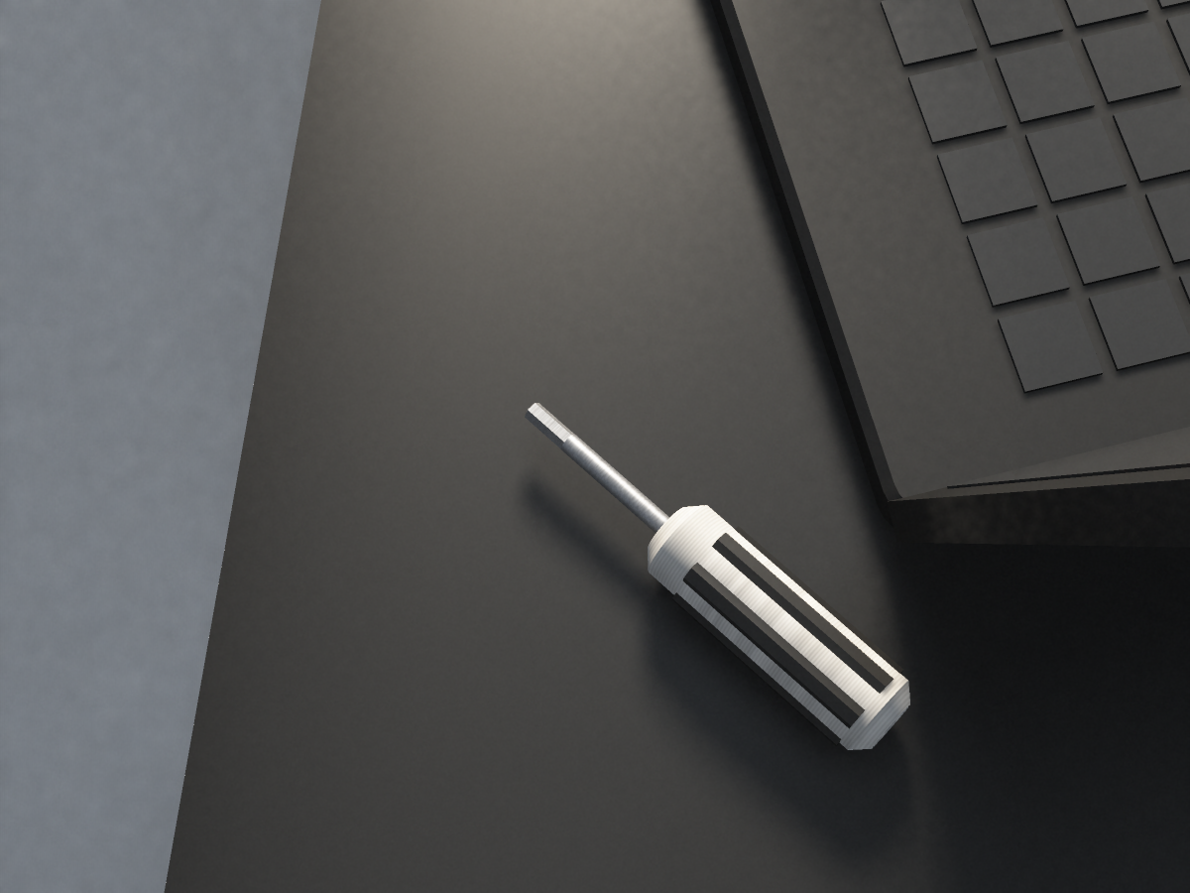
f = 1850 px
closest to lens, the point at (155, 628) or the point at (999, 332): the point at (155, 628)
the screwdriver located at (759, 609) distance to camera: 33.8 centimetres
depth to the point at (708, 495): 36.4 centimetres
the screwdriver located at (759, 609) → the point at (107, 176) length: 14.1 centimetres
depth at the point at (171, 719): 33.0 centimetres
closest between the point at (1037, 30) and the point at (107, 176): the point at (107, 176)
